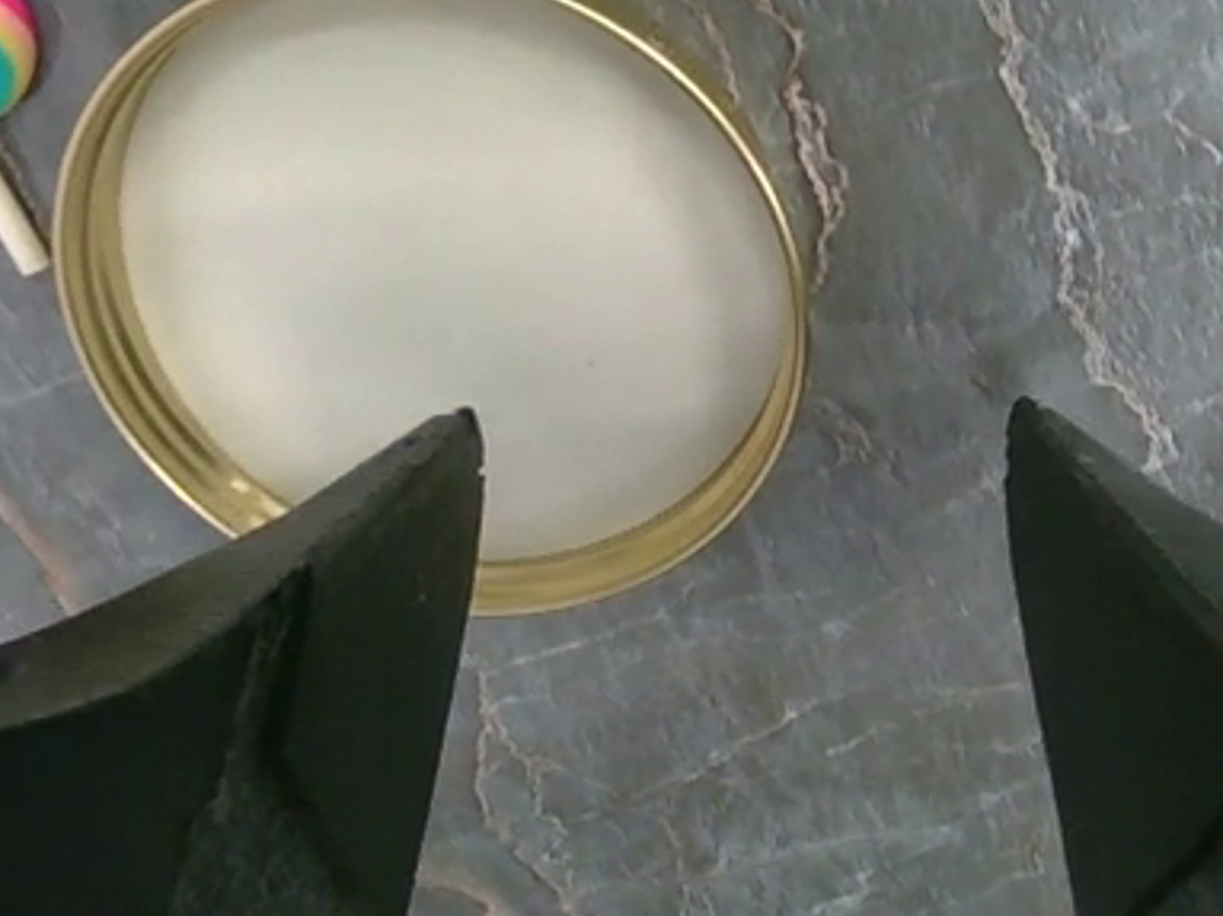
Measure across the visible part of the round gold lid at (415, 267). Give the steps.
Real size ≈ 8.8 cm
Edges: (69, 154), (800, 394)
Size in pixels = √((800 − 69)² + (394 − 154)²) = 769 px
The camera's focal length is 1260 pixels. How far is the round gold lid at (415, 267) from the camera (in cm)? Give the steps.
Depth = focal length × real size / size in pixels = 1260 × 8.8 / 769 = 14.4 cm
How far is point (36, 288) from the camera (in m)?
0.16
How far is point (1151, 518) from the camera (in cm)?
10.6
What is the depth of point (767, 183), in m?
0.14
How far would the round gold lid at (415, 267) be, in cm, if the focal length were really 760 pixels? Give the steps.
Depth = focal length × real size / size in pixels = 760 × 8.8 / 769 = 8.7 cm
